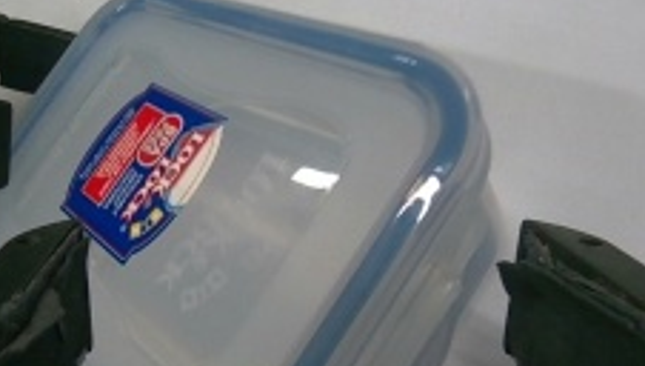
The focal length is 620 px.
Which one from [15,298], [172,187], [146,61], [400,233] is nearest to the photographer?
[15,298]

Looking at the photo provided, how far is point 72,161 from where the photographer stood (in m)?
0.146

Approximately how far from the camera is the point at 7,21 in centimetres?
20.2

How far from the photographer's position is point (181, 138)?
0.433 ft

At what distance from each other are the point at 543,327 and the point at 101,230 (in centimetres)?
8.9

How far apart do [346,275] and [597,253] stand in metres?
0.037

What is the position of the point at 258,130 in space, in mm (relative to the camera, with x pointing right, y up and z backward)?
(-13, 10, -125)

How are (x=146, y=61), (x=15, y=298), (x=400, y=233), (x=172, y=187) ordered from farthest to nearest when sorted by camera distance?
1. (x=146, y=61)
2. (x=172, y=187)
3. (x=400, y=233)
4. (x=15, y=298)

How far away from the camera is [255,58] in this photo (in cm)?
13.4

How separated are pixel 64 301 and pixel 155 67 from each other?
3.21 inches

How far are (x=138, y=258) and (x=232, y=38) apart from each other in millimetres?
54

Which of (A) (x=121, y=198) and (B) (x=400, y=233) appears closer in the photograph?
(B) (x=400, y=233)

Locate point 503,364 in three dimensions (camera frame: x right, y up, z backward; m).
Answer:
(0.038, -0.038, -0.133)

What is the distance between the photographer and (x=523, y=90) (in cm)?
16.2

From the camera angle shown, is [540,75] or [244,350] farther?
[540,75]

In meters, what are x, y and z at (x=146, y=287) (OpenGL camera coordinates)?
(-0.035, -0.021, -0.119)

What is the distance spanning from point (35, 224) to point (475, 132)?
102 mm

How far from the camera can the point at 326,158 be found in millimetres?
115

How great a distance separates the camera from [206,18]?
0.147m

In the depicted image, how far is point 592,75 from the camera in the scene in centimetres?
15.6

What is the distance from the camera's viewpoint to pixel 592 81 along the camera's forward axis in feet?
0.508

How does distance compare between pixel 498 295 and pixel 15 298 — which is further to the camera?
pixel 498 295

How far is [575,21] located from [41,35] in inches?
6.35
